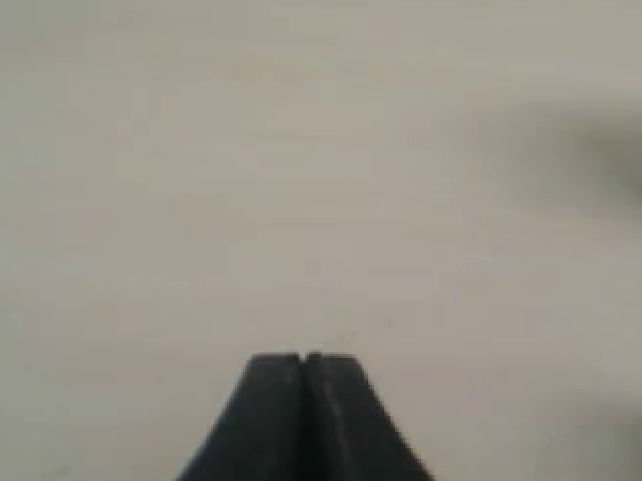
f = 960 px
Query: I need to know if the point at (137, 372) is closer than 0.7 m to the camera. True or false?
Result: True.
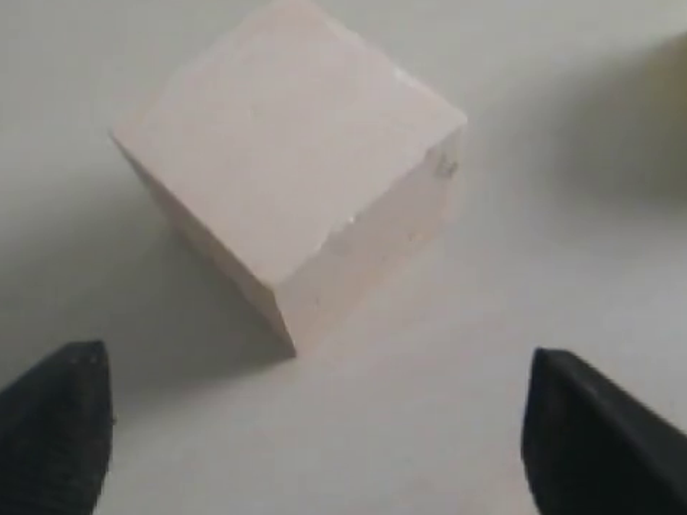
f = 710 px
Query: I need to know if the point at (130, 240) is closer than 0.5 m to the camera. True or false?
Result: True.
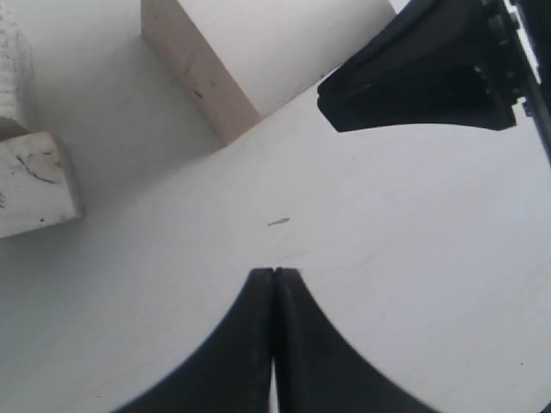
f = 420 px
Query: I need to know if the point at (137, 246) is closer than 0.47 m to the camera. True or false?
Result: True.
